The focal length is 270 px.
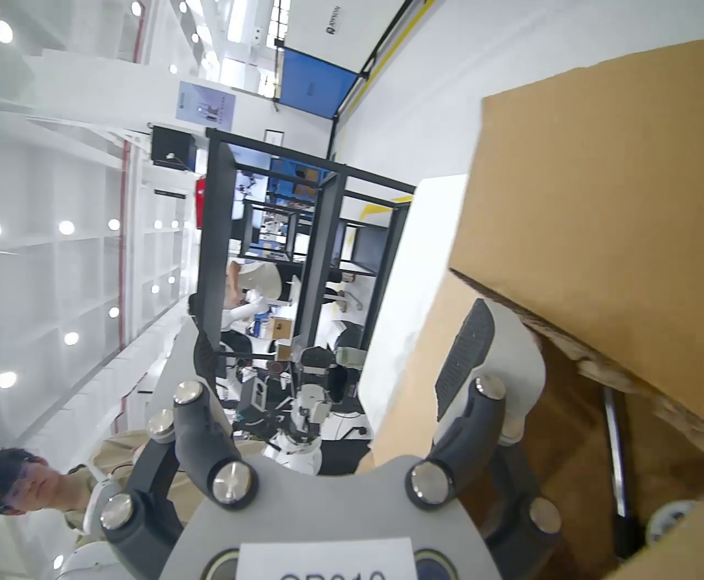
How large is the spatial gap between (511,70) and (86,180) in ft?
18.526

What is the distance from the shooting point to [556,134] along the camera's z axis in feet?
0.395

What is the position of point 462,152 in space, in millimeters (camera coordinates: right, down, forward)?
(639, -758, 1368)

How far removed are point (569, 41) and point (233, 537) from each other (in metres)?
1.518

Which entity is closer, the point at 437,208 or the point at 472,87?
the point at 437,208

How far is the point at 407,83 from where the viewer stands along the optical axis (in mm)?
2066

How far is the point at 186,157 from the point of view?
9.060 ft

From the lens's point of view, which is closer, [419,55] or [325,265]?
[325,265]

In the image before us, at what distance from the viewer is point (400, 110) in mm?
2103

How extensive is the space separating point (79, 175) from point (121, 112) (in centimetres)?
200.8

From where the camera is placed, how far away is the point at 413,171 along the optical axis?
1.798 metres

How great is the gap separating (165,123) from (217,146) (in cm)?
308.2

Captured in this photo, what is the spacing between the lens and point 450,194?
46.8 centimetres

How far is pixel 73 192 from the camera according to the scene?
3764 mm

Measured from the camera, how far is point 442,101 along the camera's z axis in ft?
5.204

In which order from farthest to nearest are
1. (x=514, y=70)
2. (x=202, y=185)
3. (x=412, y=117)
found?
(x=412, y=117), (x=514, y=70), (x=202, y=185)

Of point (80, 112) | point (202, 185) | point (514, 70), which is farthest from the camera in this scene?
point (80, 112)

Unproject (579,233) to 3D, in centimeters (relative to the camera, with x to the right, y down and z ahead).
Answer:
(10.5, -2.7, 11.1)

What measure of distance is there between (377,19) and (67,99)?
3.253 meters

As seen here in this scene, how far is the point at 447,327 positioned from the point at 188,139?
136.94 inches

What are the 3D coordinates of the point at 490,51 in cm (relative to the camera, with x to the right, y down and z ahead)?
(75.0, -123.5, 122.0)

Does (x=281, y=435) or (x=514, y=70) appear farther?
(x=514, y=70)

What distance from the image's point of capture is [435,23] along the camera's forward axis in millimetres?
1754
